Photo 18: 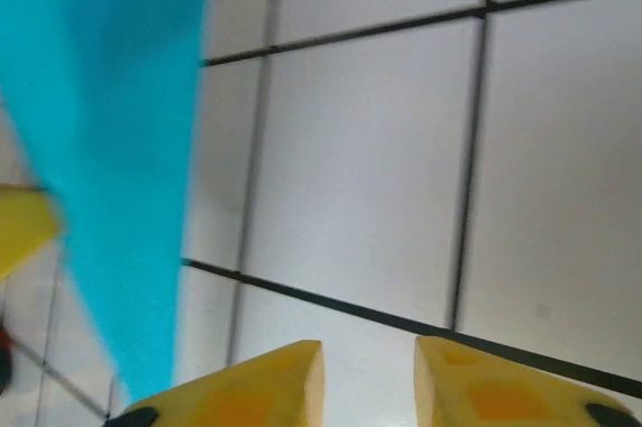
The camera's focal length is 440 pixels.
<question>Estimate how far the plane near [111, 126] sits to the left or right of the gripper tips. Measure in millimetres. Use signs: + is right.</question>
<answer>-79</answer>
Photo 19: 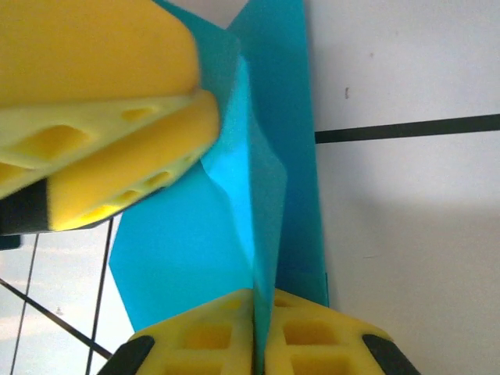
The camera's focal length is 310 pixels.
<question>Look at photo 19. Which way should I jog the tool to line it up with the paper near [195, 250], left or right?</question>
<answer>left</answer>
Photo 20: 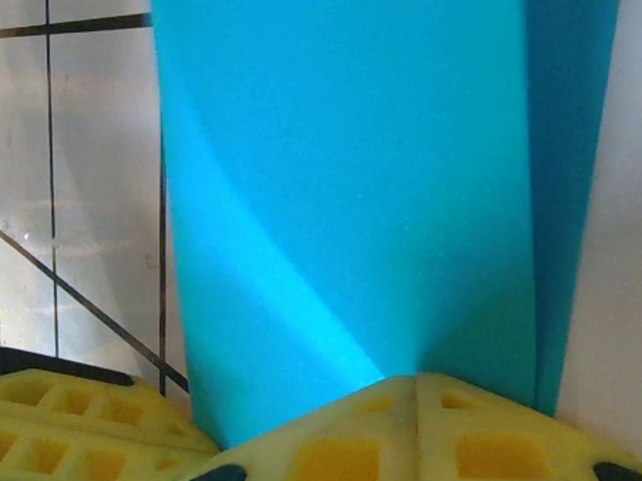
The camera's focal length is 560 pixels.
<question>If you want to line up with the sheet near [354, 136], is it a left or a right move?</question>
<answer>left</answer>
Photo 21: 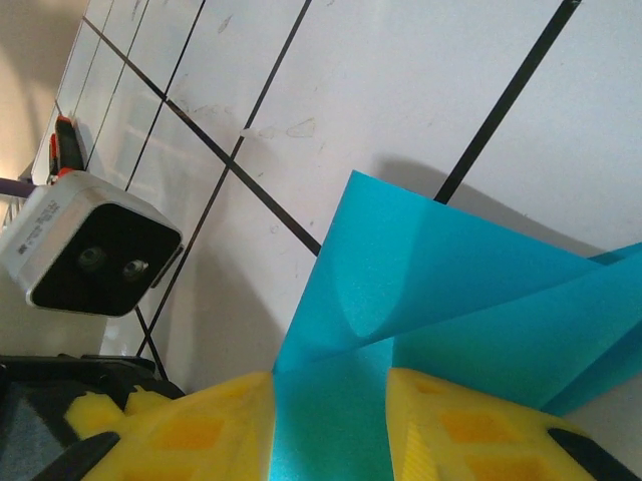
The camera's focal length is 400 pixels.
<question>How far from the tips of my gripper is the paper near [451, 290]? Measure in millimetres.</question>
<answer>37</answer>
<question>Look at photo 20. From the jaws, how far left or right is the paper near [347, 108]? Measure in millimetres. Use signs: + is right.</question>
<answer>-11</answer>
